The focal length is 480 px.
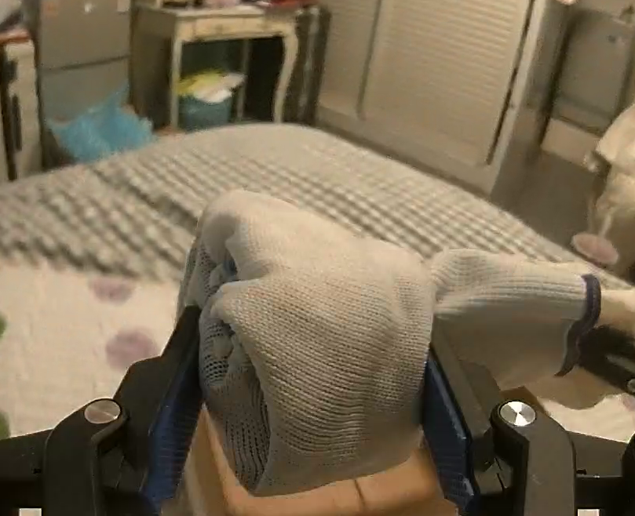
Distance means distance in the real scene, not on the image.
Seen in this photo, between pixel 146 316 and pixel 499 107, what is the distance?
7.255ft

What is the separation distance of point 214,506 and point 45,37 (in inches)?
68.32

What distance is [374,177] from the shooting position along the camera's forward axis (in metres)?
0.724

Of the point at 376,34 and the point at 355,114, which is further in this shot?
the point at 355,114

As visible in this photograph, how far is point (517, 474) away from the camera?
0.217 ft

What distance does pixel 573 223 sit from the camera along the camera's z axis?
228.2cm

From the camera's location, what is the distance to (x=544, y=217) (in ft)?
7.463

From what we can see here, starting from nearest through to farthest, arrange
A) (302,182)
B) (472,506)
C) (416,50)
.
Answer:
(472,506), (302,182), (416,50)

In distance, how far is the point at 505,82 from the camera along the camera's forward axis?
211.7 cm

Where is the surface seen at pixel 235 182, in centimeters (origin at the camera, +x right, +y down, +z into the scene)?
(-11.1, -10.1, 64.2)

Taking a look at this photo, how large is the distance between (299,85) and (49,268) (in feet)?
7.685

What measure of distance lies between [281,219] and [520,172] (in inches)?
116.68

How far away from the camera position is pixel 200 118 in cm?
211.3

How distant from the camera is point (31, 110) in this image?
1.465 metres

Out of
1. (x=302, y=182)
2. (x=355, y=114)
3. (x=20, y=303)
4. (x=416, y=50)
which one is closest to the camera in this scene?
(x=20, y=303)

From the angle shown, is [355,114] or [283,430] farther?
[355,114]

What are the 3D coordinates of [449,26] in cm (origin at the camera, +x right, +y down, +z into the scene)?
(67.6, -115.0, 217.6)

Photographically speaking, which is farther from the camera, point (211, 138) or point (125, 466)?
point (211, 138)

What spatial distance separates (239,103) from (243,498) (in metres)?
2.469

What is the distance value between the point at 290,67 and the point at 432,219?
2.011 m

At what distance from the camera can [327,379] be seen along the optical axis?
8.9 centimetres

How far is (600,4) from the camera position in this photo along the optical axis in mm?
2812

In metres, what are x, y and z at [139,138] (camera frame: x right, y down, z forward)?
(-0.582, -0.380, 1.469)
